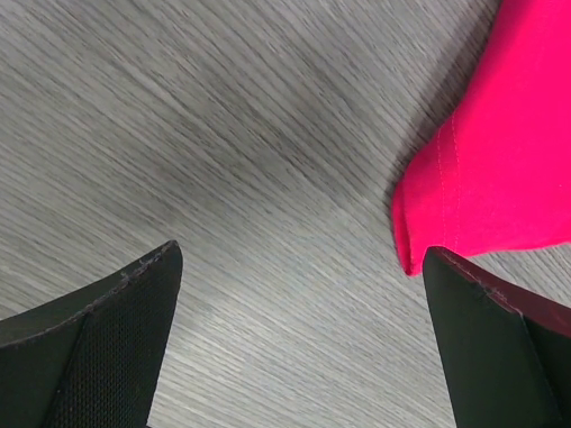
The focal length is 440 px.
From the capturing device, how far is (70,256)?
0.538 ft

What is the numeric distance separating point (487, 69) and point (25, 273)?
18.1 cm

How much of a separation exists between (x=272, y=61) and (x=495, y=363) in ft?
0.37

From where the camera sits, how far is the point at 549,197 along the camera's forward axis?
0.599 feet

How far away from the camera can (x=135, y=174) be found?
157 mm

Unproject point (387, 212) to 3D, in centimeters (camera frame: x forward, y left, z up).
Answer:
(18.1, -4.2, 0.1)

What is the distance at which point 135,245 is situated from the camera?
0.17 meters

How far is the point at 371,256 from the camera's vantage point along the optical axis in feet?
0.62

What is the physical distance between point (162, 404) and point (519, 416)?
6.21 inches

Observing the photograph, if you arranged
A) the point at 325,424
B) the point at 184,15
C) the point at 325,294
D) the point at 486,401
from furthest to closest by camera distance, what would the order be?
the point at 325,424, the point at 325,294, the point at 184,15, the point at 486,401

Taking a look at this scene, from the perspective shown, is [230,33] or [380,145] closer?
[230,33]

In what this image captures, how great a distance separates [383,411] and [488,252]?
0.327ft

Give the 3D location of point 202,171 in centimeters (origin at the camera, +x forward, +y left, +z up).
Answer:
(16.1, 2.9, 1.5)

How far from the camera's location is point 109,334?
0.10 m

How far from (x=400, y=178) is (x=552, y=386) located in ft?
0.37

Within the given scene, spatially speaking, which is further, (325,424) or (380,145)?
(325,424)

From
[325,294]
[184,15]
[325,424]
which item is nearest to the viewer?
[184,15]

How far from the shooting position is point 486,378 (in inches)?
3.89

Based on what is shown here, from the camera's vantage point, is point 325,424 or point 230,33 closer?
point 230,33

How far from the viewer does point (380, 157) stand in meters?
0.17

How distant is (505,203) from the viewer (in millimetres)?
178

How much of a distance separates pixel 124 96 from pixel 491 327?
12.8cm

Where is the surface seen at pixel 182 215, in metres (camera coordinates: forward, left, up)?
(0.165, 0.038, 0.000)
